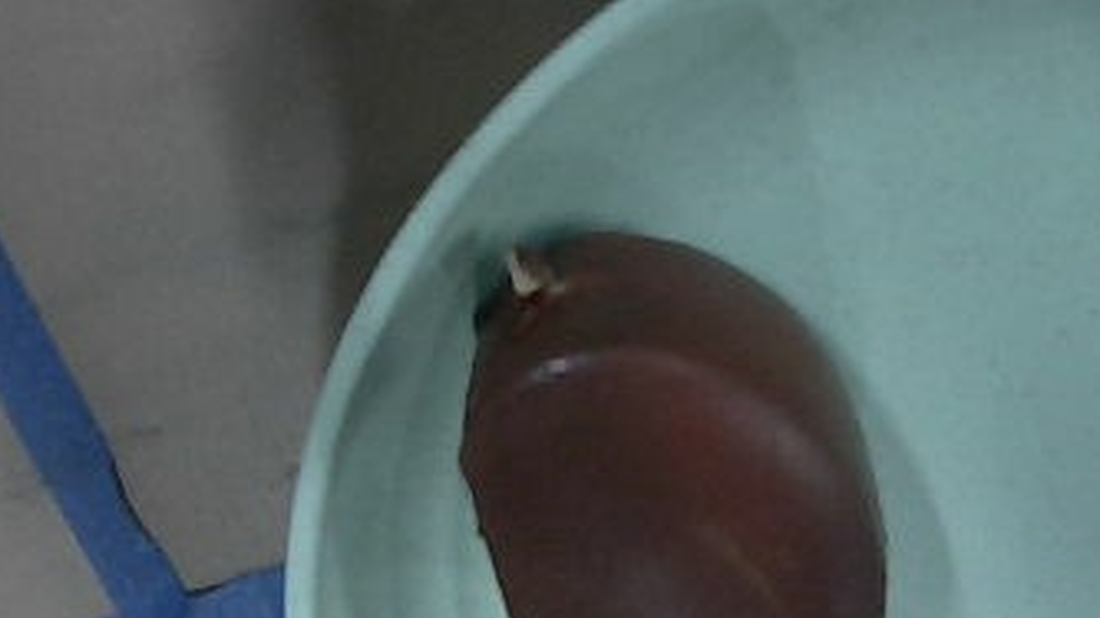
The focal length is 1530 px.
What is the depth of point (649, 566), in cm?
15.5
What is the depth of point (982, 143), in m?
0.178
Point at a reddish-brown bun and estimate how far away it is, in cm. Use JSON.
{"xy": [675, 570], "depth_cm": 15.5}
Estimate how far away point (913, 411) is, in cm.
19.1
